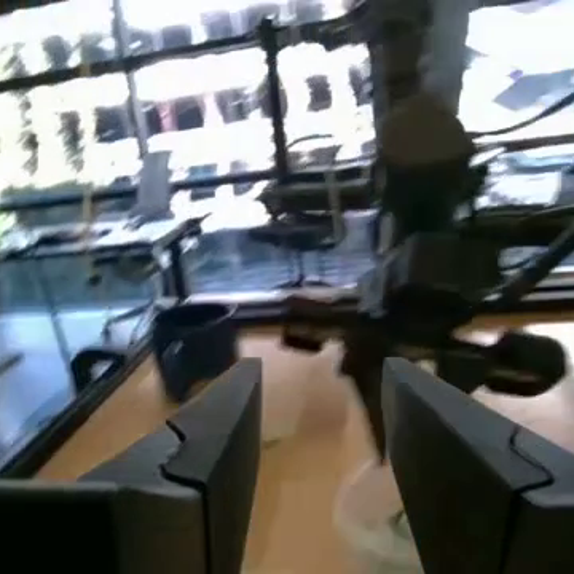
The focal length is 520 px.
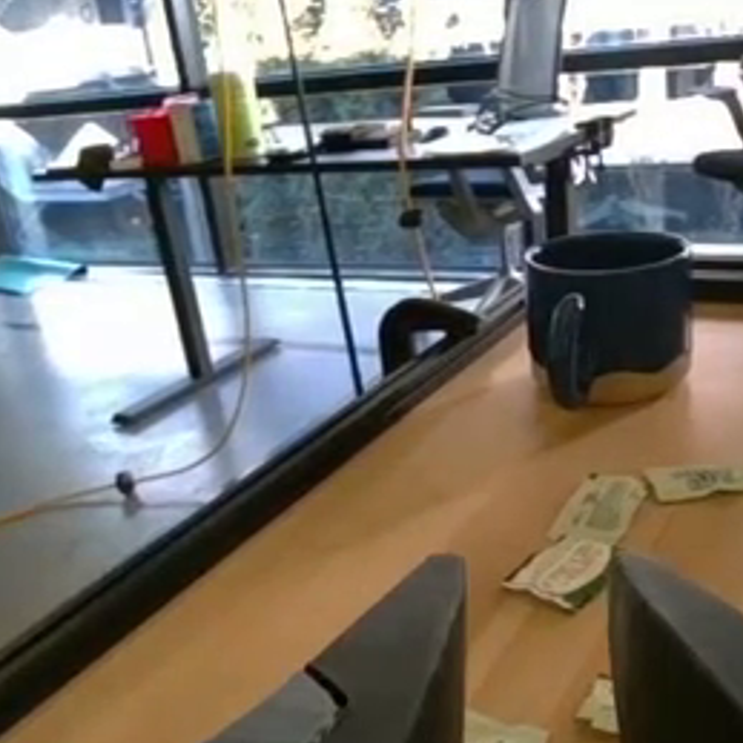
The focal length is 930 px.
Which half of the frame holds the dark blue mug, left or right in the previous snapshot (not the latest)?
left
